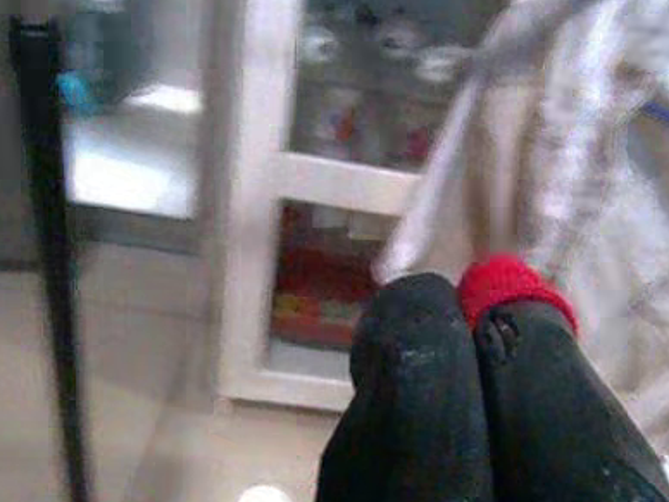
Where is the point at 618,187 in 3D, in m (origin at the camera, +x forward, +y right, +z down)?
(0.463, 0.194, -0.044)

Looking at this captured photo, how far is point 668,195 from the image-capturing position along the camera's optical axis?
45.1cm

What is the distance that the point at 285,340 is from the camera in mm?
1046

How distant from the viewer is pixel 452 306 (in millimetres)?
82

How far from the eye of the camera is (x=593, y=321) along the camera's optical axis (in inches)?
19.68

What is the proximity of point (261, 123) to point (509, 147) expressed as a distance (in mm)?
412

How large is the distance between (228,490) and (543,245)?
65.1cm

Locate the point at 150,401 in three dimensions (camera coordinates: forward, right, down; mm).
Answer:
(1041, -262, 217)

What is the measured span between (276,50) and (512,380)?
759mm

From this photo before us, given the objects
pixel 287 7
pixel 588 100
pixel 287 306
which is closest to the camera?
pixel 588 100

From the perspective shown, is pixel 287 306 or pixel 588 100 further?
pixel 287 306

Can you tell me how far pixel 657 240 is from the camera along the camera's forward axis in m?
0.47

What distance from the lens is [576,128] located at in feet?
1.41

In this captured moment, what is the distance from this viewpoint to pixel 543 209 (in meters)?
0.45

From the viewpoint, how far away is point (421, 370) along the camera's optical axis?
6.9 cm

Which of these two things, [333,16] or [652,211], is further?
[333,16]

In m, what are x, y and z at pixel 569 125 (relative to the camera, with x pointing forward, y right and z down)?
(0.432, 0.149, -0.080)

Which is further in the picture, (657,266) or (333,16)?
(333,16)

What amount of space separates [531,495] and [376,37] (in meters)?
0.83

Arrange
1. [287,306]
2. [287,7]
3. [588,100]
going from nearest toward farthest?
[588,100]
[287,7]
[287,306]

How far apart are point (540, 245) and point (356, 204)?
1.431ft

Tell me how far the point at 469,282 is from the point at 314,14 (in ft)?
2.48

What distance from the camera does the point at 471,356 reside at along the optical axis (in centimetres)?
7.4
